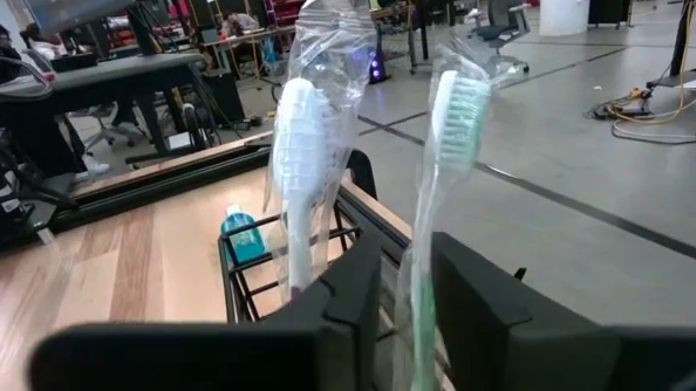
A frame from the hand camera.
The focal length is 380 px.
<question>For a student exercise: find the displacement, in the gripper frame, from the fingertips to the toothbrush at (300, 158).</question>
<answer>Left by 29 millimeters / up by 25 millimeters / forward by 3 millimeters.</answer>
